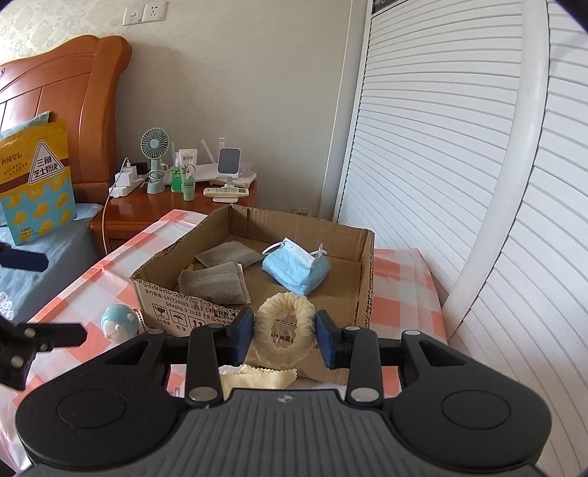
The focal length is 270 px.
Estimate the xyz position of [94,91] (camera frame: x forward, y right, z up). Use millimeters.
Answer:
(624, -631, 534)

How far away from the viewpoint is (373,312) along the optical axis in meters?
0.366

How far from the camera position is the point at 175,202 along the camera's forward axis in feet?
2.485

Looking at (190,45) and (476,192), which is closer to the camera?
(476,192)

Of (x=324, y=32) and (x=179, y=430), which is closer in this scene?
(x=179, y=430)

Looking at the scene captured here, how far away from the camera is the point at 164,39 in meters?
0.695

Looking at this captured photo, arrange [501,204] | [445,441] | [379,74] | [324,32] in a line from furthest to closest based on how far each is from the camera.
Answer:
[324,32] → [379,74] → [501,204] → [445,441]

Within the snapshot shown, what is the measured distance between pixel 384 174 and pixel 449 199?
292 mm

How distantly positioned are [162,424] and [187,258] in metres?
0.351

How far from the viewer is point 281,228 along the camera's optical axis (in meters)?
0.464

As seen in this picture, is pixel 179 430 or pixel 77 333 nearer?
pixel 179 430

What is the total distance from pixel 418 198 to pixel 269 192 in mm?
663

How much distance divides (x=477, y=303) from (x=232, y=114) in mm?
945

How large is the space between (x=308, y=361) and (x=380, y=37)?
3.027ft

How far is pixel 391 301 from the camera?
0.390 metres

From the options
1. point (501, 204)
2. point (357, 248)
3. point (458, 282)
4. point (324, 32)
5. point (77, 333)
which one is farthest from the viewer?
point (324, 32)

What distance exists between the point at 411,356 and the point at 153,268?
0.302m

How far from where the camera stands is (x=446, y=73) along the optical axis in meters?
0.388

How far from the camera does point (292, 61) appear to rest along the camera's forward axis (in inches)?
32.06

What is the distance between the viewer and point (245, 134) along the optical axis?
948 mm

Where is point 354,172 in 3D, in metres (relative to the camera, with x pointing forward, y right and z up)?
(0.923, 0.246, 0.282)

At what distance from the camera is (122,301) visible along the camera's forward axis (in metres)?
0.335

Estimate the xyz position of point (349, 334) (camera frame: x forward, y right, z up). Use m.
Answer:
(0.097, 0.024, -0.031)
